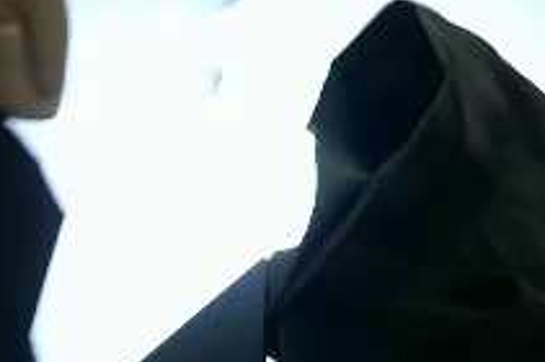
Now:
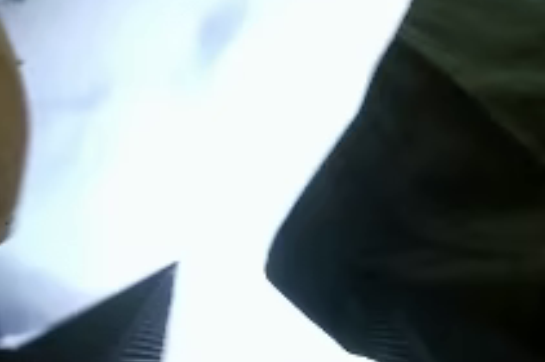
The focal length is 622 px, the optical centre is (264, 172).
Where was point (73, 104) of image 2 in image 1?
[112, 10]
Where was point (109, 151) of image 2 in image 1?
[145, 47]
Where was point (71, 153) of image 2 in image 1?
[111, 49]
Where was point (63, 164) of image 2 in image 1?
[105, 57]
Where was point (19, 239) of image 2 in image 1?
[68, 116]
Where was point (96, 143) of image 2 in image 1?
[133, 41]
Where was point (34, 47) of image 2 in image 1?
out of view
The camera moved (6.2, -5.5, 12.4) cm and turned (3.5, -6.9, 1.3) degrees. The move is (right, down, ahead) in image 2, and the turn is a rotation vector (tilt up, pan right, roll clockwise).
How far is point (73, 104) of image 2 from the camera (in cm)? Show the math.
In image 1: (112, 10)
Lens distortion: small
Corrected for the turn = (112, 10) rotated by (-3.5, 6.9, -1.3) degrees = (188, 56)
Disparity in x = 188 - 73 = 115 px
Pixels from centre = 188 - 264 = -76 px
Depth = (focal length * move right - pixels from centre * move ahead) / disparity = (622 * 6.2 - (-76) * 12.4) / 115 = (3856.4 - (-942.4)) / 115 = 4798.8 / 115 = 41.7 cm
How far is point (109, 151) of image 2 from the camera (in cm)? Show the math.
In image 1: (145, 47)
Lens distortion: small
Corrected for the turn = (145, 47) rotated by (-3.5, 6.9, -1.3) degrees = (220, 90)
Disparity in x = 220 - 109 = 111 px
Pixels from centre = 220 - 264 = -44 px
Depth = (focal length * move right - pixels from centre * move ahead) / disparity = (622 * 6.2 - (-44) * 12.4) / 111 = (3856.4 - (-545.6)) / 111 = 4402 / 111 = 39.7 cm
